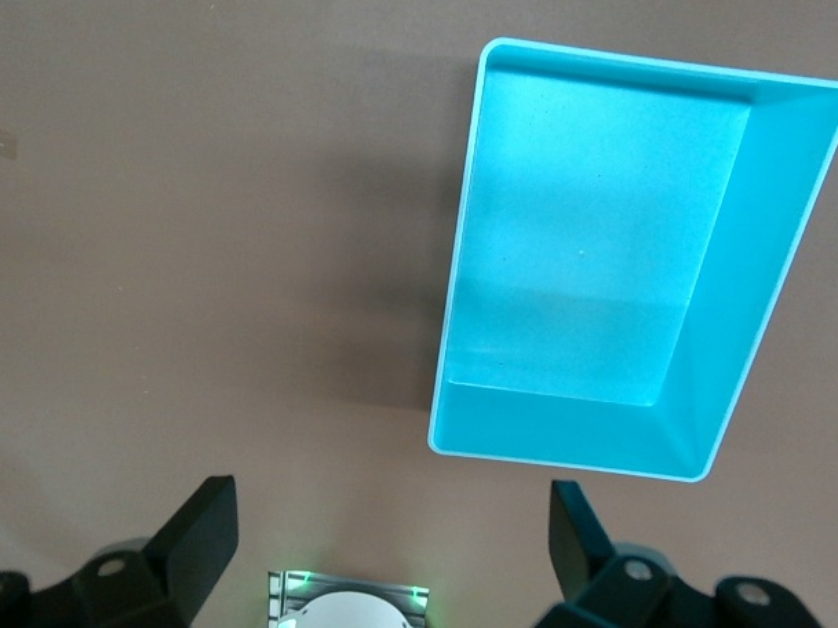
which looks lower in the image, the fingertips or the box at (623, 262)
the fingertips

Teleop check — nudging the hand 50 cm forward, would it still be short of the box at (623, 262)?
no

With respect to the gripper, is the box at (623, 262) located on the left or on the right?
right

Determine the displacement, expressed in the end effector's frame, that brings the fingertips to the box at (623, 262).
19.0 cm right, then 5.6 cm up, then 33.5 cm forward

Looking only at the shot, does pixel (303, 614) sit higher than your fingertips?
no

